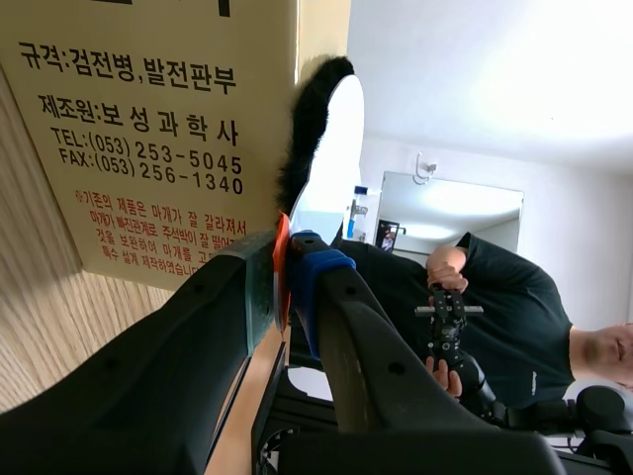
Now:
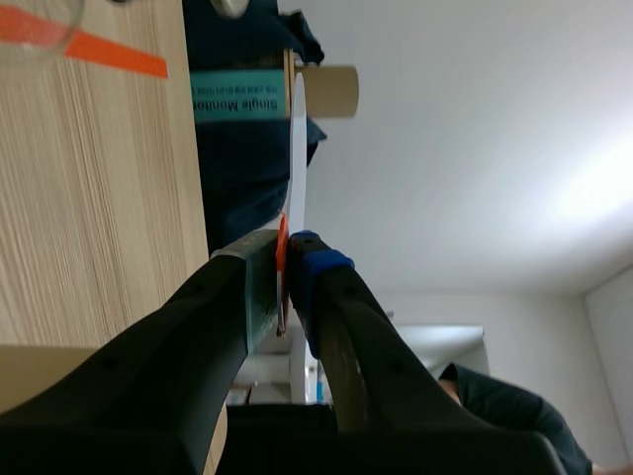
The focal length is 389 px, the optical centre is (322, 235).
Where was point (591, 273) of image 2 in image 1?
out of view
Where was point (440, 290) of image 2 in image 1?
[490, 150]
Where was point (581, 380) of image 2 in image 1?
[606, 259]
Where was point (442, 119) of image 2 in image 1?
out of view
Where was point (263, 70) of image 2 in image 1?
out of view
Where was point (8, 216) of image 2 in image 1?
out of view
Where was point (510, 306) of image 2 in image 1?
[559, 178]
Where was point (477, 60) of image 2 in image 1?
out of view
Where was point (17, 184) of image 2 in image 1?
out of view
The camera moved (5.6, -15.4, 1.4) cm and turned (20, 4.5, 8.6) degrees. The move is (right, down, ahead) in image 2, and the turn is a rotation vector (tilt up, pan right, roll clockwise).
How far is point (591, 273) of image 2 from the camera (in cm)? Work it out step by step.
In image 1: out of view, so can't triangulate
Depth by eye ≈ 213.3 cm
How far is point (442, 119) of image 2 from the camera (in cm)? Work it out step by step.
In image 1: out of view, so can't triangulate
Depth by eye ≈ 122.7 cm
